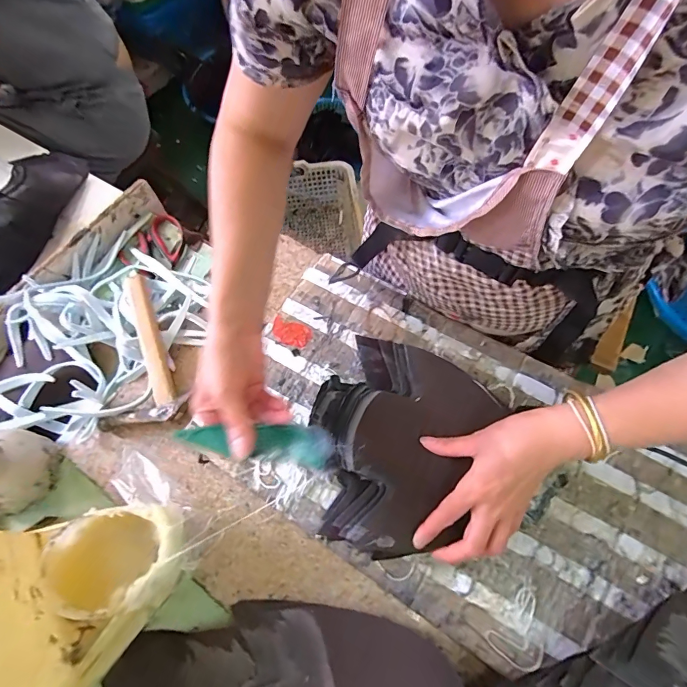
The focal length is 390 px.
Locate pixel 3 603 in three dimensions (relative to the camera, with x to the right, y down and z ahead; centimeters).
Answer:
(-25.2, 19.3, 29.1)

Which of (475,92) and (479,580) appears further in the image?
(479,580)

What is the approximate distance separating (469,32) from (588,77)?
5.9 centimetres

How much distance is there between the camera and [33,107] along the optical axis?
2.893 ft

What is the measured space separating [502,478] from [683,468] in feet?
0.799

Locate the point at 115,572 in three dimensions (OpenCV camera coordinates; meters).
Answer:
(-0.221, 0.222, 0.380)

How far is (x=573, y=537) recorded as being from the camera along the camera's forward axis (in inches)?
15.44

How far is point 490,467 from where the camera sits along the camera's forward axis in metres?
0.326

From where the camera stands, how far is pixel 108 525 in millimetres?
391

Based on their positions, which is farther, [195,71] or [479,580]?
[195,71]

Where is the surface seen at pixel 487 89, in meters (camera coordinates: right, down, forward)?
(0.075, -0.132, 0.203)

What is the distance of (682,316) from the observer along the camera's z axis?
1.113 meters

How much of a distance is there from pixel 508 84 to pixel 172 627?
20.87 inches

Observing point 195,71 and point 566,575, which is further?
point 195,71

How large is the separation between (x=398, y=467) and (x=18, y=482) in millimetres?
391

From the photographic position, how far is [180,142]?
184.7 centimetres

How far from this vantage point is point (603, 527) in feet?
1.286

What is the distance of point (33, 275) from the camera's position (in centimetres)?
51.8

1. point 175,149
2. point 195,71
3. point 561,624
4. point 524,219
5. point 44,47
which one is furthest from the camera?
point 175,149

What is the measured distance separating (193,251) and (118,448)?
291 millimetres

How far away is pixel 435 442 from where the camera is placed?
0.382 metres

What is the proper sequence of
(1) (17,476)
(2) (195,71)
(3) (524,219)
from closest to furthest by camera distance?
(3) (524,219) → (1) (17,476) → (2) (195,71)

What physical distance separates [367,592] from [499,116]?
412mm
